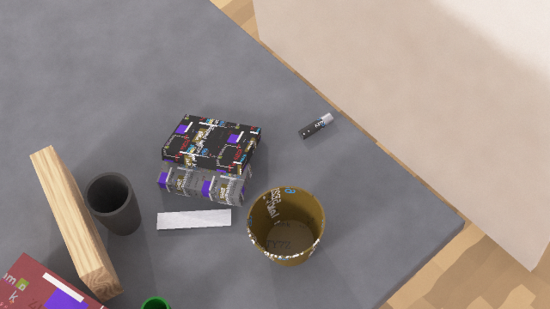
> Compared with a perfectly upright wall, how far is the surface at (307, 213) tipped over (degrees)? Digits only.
14
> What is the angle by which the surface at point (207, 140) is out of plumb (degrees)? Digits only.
63
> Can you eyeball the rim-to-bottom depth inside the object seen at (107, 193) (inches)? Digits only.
2.9
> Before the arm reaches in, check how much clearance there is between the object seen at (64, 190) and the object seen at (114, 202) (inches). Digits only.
0.3
